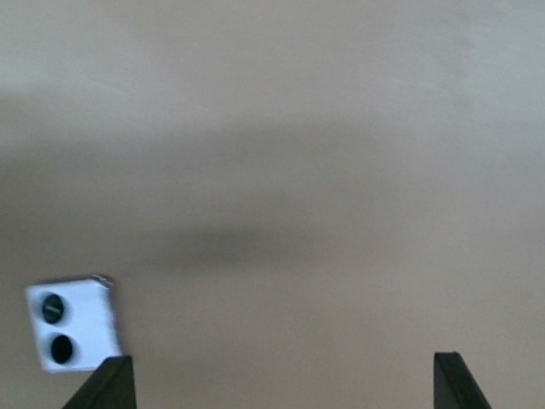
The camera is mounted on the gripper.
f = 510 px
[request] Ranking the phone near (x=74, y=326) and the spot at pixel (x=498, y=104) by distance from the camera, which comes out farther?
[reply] phone near (x=74, y=326)
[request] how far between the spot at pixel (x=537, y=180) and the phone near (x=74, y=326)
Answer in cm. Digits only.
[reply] 43.2
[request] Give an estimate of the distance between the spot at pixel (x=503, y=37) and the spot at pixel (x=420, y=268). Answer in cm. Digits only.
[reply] 20.3
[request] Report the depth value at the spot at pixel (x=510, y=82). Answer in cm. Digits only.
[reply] 38.9
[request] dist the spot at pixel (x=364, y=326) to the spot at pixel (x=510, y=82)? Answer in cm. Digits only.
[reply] 24.3
